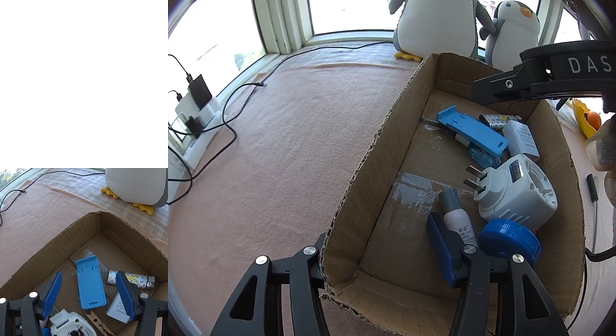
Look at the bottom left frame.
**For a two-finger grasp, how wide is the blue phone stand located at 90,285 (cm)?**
3.7cm

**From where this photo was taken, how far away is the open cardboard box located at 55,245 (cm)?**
16.2cm

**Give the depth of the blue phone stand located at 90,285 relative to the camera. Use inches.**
6.3in

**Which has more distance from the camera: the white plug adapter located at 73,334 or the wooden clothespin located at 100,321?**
The wooden clothespin

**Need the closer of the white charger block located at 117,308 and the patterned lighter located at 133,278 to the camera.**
The white charger block

